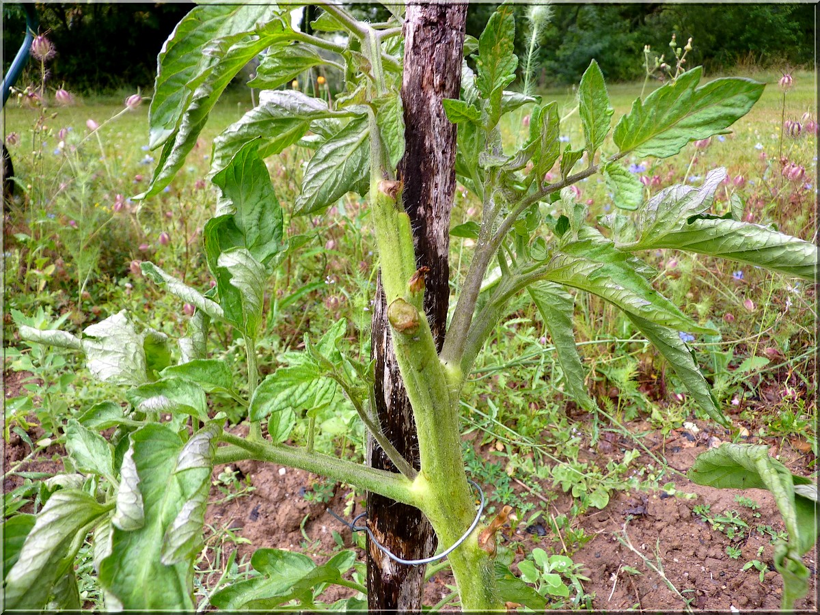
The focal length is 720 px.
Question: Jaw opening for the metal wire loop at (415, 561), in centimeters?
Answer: roughly 6.3 cm

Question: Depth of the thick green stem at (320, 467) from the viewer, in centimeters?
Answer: I'd estimate 27.3 cm.

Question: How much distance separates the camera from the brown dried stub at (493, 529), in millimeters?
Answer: It's 262 mm away.

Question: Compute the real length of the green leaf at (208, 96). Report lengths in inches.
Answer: It's 3.2 in long.

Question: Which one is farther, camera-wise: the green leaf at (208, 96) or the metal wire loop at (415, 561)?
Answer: The metal wire loop, I'd say.

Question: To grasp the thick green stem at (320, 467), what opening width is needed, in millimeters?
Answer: roughly 8 mm

